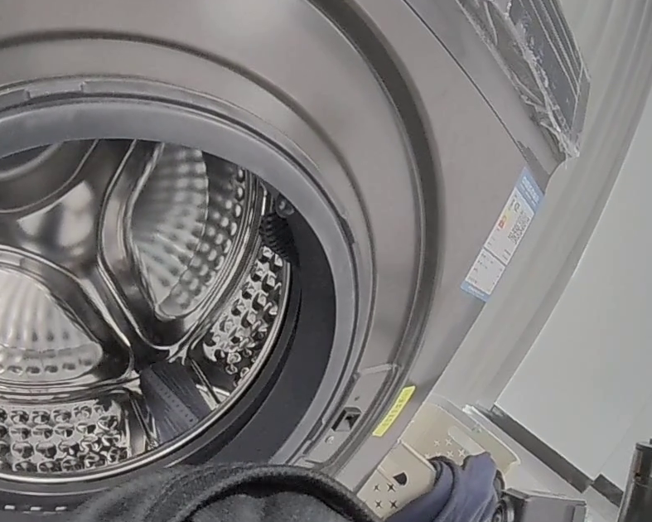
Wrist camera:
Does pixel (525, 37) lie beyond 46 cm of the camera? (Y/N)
N
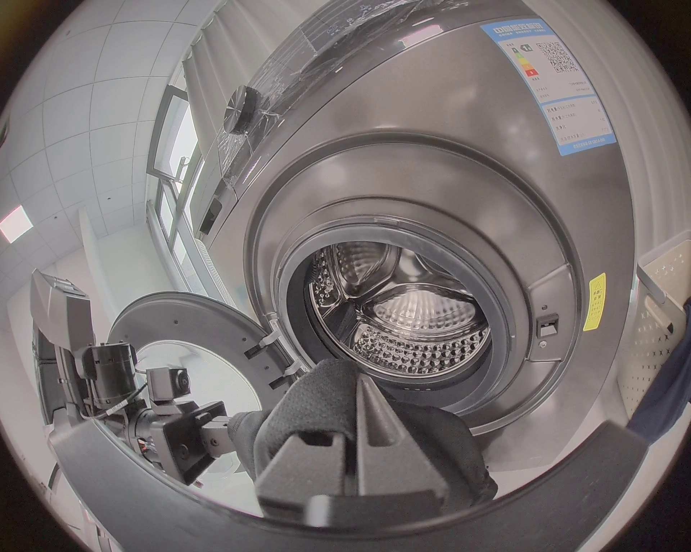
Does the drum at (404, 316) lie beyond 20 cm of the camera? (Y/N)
Y
